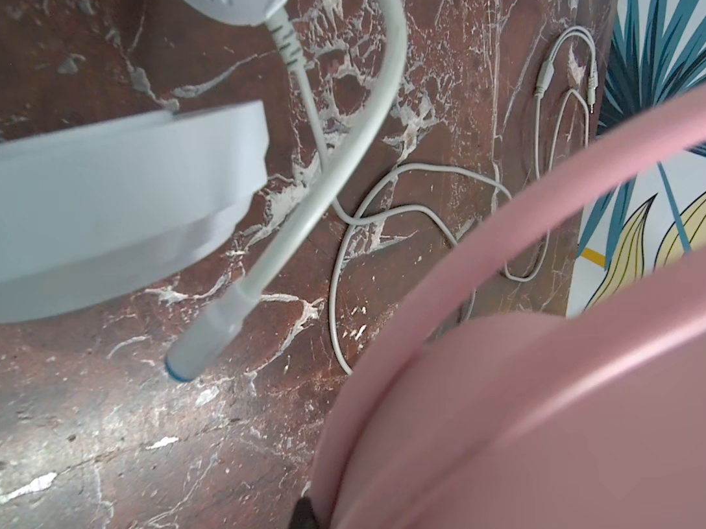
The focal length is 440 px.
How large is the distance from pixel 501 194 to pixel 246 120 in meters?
0.378

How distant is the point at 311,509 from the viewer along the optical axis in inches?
3.08

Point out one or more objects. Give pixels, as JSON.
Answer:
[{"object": "pink cup", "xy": [651, 486]}]

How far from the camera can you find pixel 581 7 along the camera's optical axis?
19.59 inches

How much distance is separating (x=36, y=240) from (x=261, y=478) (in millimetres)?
222

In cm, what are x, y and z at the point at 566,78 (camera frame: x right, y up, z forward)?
(23.7, 19.4, 50.5)

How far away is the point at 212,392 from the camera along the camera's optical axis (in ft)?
0.713

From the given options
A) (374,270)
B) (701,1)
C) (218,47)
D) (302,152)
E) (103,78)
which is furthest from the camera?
(701,1)

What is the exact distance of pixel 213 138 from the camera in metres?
0.087

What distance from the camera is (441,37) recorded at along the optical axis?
309 millimetres

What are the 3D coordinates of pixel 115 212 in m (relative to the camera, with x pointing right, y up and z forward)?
(-0.042, 0.009, 0.075)

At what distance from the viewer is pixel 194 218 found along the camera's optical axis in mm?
86

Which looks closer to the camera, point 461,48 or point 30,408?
point 30,408

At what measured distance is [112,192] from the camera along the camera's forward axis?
7.4 centimetres

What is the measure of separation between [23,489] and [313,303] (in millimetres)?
156

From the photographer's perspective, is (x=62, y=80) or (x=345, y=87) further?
(x=345, y=87)

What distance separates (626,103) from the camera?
653mm

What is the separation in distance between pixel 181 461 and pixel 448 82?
0.290 metres
